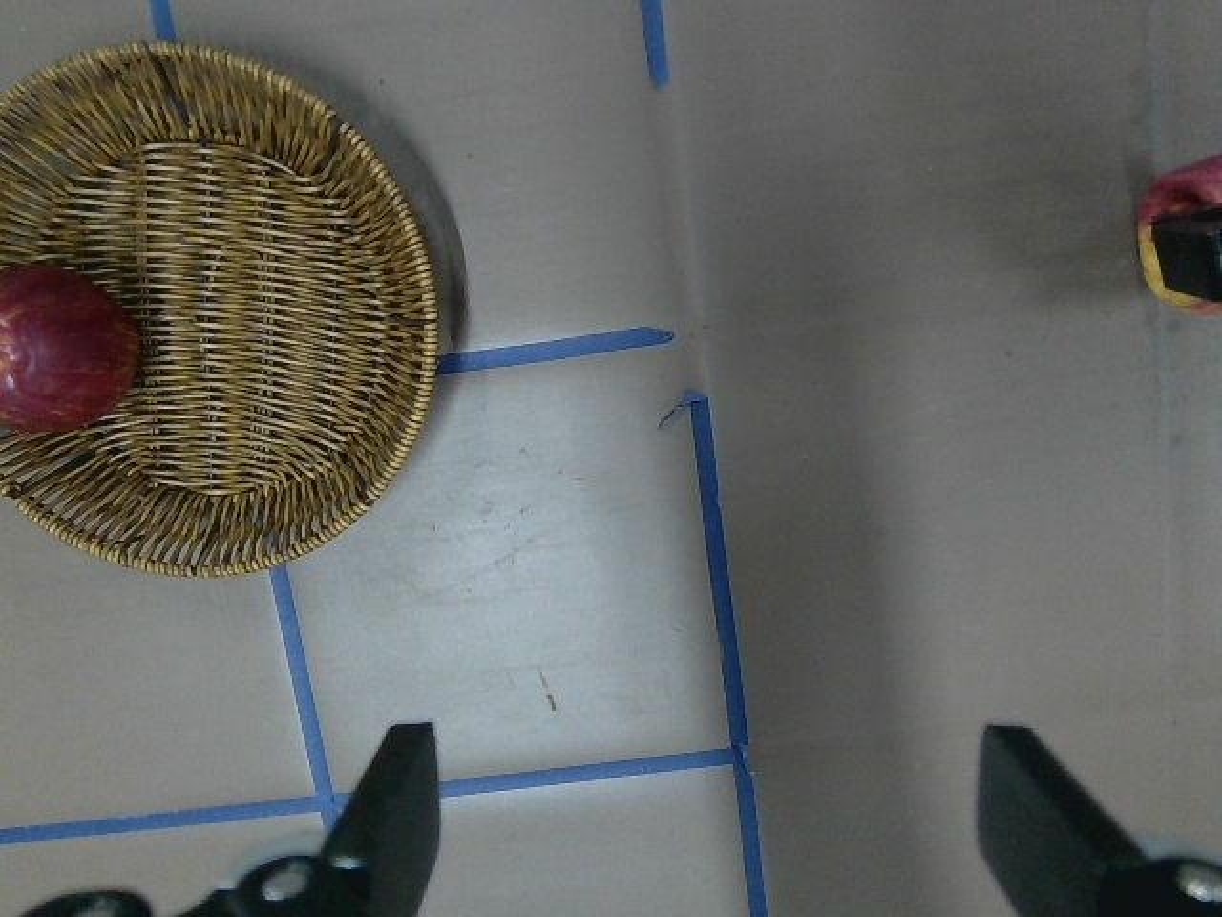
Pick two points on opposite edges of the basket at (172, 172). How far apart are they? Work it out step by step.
Real span ≈ 24.7 cm
Opposite edges: (219, 52), (219, 574)
Apparent span = 574 − 52 = 522 px
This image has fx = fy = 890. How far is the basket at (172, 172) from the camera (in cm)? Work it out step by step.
Distance = focal length × real span / apparent span = 890 × 24.7 / 522 = 42.1 cm
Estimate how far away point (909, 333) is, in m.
0.455
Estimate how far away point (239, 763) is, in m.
0.508
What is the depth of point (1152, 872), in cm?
10.0
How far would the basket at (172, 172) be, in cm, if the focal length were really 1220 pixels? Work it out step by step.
Distance = focal length × real span / apparent span = 1220 × 24.7 / 522 = 57.7 cm
